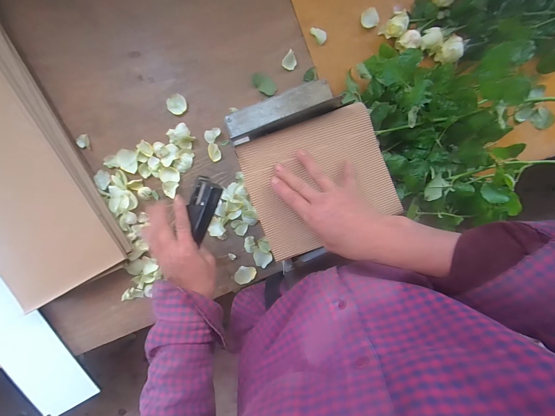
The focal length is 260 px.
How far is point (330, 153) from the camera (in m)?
0.384
